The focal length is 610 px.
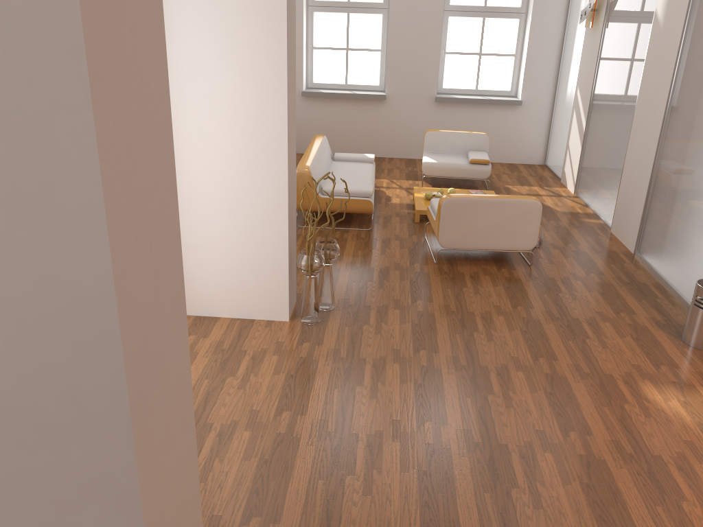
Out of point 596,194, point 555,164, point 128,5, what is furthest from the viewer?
point 555,164

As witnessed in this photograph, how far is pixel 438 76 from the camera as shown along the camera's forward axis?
9.78m

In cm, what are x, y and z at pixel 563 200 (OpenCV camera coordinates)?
(274, -81, 785)

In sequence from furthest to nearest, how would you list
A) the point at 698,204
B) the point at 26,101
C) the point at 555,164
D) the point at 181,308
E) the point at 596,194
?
1. the point at 555,164
2. the point at 596,194
3. the point at 698,204
4. the point at 181,308
5. the point at 26,101

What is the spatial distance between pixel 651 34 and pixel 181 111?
4667 mm

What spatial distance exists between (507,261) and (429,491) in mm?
3256

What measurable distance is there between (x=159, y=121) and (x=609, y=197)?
6.17 m

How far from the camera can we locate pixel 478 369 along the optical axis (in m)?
3.96

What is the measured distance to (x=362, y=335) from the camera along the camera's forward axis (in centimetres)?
434

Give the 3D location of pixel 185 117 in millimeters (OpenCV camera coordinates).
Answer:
(-1092, -957, 3994)

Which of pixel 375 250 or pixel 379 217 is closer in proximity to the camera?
pixel 375 250

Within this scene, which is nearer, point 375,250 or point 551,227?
point 375,250

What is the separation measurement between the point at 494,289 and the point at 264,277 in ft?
6.55

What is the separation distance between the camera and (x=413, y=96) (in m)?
9.59

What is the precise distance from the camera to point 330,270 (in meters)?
4.60

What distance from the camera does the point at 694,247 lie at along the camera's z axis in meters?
4.92

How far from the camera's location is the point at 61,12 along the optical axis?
1315 mm

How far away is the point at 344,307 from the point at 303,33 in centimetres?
607

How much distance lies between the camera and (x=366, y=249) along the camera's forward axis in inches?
235

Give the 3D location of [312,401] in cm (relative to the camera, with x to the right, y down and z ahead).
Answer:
(-23, 81, 357)

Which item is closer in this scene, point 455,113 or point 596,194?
point 596,194

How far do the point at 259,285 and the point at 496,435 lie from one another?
1970mm

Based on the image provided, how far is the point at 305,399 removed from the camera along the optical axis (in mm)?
3590
